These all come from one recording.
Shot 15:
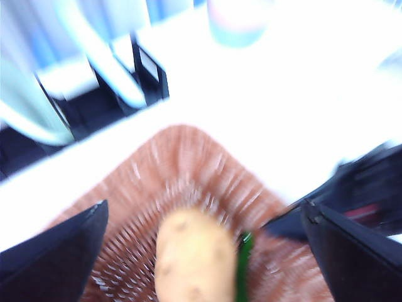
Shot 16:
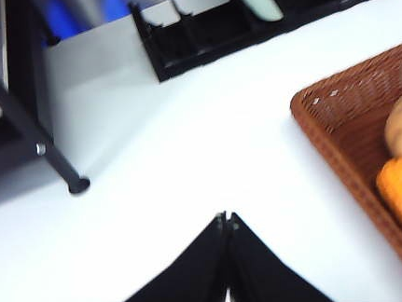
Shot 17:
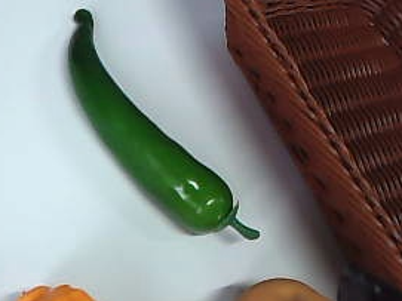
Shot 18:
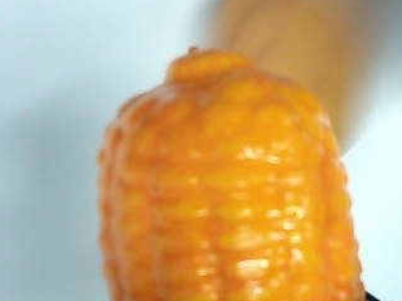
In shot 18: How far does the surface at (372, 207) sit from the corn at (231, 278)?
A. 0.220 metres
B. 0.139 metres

A. 0.220 metres

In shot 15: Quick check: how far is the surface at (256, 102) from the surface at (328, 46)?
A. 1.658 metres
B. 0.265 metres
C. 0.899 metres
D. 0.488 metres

B. 0.265 metres

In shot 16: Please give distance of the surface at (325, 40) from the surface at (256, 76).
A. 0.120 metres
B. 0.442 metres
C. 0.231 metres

A. 0.120 metres

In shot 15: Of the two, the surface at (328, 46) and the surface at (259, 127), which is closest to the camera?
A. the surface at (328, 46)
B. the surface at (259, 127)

B. the surface at (259, 127)

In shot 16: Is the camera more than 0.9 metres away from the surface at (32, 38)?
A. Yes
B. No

B. No

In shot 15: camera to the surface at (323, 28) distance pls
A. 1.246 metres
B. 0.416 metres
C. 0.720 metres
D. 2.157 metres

C. 0.720 metres

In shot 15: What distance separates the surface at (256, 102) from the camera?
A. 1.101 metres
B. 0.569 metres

B. 0.569 metres

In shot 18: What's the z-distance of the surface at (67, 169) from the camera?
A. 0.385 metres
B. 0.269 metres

B. 0.269 metres

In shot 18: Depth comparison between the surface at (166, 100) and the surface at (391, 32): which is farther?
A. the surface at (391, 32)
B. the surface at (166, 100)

A. the surface at (391, 32)

